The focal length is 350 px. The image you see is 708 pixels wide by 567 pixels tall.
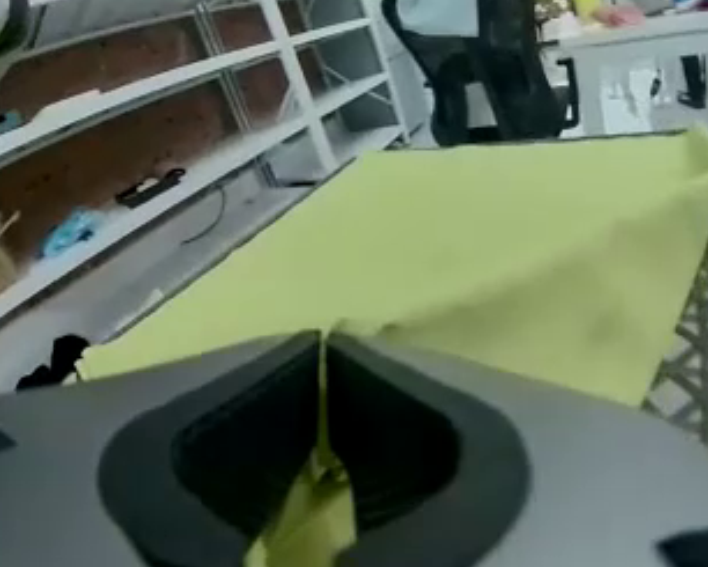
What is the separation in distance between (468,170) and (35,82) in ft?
6.155

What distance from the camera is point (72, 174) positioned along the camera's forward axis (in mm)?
1349

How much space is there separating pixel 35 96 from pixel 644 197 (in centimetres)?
207.1

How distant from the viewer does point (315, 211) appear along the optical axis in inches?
21.22

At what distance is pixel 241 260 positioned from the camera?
1.604 feet

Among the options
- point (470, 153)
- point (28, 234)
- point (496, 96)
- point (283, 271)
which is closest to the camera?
point (283, 271)

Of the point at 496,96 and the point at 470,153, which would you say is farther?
the point at 496,96

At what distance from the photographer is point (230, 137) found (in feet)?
6.387

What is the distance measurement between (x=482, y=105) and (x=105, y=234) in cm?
134.5

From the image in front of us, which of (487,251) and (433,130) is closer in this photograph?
(487,251)

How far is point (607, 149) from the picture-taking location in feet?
1.311

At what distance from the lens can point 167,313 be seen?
0.424 meters

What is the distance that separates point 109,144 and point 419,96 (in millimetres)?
2528

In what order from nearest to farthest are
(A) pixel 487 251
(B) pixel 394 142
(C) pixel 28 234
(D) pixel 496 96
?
1. (A) pixel 487 251
2. (D) pixel 496 96
3. (C) pixel 28 234
4. (B) pixel 394 142

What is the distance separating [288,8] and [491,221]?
2.695 meters

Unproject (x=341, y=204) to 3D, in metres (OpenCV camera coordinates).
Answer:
(-0.020, -0.120, 0.531)

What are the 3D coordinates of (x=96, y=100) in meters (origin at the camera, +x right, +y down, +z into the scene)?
(-0.865, -0.550, 0.871)

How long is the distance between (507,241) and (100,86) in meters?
1.959

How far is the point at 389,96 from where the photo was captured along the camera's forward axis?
2.384m

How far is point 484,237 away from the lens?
359 millimetres

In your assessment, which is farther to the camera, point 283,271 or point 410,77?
point 410,77

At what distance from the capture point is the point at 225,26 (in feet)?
5.717

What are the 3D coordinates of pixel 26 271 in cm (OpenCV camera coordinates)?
(-108.6, 4.3, 92.6)
